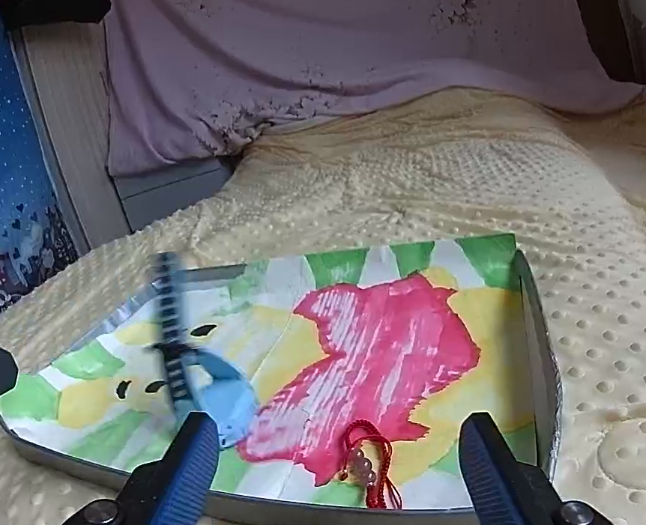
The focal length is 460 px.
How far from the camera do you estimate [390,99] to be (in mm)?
1229

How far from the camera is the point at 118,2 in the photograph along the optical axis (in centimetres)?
144.0

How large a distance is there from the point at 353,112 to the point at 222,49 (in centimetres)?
55.4

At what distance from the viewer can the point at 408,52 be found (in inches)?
55.19

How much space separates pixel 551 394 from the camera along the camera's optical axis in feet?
0.611

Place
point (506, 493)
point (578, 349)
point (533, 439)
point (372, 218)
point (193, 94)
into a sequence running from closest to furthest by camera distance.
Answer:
1. point (506, 493)
2. point (533, 439)
3. point (578, 349)
4. point (372, 218)
5. point (193, 94)

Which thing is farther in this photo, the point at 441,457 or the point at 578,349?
the point at 578,349

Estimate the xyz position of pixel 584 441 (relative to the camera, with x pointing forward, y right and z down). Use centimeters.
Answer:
(18.6, 12.8, 8.5)

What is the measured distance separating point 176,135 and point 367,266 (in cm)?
117.5

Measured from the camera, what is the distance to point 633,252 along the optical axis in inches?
13.46

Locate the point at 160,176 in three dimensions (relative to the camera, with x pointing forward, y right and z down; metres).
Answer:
(1.425, -0.530, -0.287)

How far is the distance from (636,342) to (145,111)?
1.525 m

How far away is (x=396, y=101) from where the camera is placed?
1221 mm

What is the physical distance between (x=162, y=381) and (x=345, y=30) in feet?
4.760

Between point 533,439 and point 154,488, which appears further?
point 533,439

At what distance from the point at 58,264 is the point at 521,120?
1228 mm

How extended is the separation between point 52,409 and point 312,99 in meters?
1.198

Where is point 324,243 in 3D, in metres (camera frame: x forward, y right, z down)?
(0.519, 0.002, -0.022)

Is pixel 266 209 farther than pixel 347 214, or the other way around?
pixel 266 209

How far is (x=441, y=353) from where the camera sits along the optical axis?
0.285 metres

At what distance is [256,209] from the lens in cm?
71.8

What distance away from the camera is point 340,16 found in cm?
144.5

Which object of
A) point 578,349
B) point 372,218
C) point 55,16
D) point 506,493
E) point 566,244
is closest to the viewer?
point 506,493
